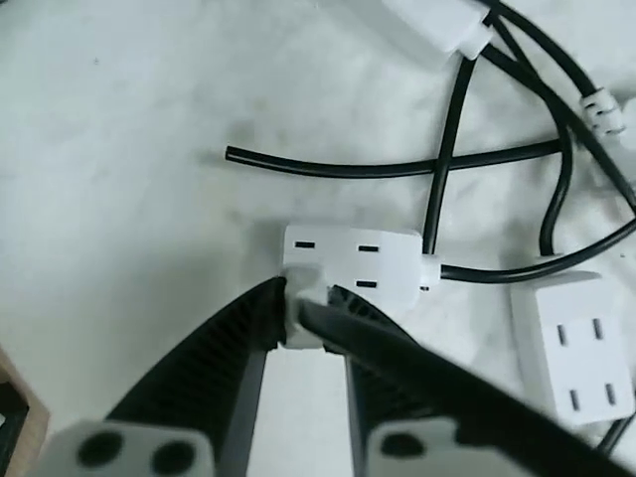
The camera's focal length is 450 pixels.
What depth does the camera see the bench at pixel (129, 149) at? Its depth is about 7.3 in.
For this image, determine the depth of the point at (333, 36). Depth: 7.5 in.
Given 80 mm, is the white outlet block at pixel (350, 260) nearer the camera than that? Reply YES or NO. NO
